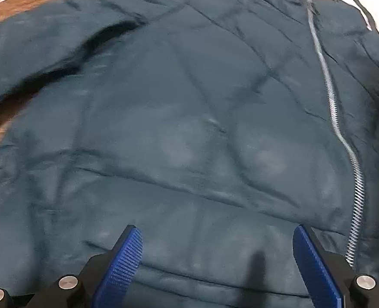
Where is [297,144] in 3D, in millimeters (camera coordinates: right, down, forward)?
(74, -7, 174)

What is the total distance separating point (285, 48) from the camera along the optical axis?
26.0cm

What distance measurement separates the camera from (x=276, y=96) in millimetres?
206

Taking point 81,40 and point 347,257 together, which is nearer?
point 347,257

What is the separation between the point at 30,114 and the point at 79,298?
0.143m

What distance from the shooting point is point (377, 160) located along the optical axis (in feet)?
0.621

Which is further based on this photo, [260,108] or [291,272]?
[260,108]

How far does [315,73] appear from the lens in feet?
0.813

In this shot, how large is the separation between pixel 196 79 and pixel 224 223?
10.8 cm

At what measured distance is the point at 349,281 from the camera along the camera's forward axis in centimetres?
6.7

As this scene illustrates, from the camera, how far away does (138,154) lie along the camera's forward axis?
15.6cm

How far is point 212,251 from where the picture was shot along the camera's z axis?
0.437 ft

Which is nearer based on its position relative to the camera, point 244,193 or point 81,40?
point 244,193

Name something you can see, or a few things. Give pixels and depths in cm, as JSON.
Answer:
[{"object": "blue jacket", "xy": [201, 148], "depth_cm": 16.2}]

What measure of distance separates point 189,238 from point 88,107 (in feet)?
0.356

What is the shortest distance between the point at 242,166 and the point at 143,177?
0.197ft

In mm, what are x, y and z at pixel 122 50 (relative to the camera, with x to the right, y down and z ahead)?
(-57, -86, 208)

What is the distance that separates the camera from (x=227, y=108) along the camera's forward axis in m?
0.180
